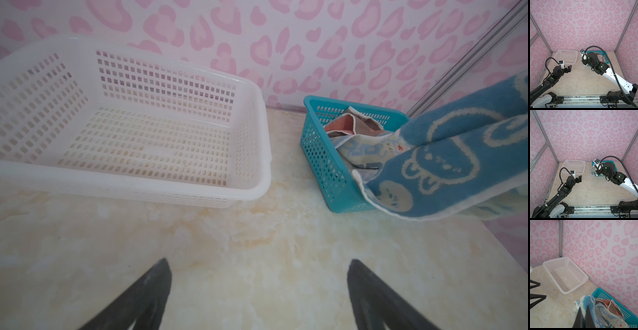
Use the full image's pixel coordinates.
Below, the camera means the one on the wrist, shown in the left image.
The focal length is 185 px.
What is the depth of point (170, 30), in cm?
39.1
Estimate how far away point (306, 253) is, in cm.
30.9
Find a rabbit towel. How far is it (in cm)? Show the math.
Position in the image: (446, 160)
Opposite edges: (432, 110), (468, 207)
Span in pixels = √((468 - 432)² + (207 - 110)²) = 103 px
True span ≈ 11.9 cm
Distance = focal length · true span / span in pixels = 185 · 11.9 / 103 = 21.4 cm
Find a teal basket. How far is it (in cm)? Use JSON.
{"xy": [320, 154], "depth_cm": 38.1}
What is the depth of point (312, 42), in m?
0.464
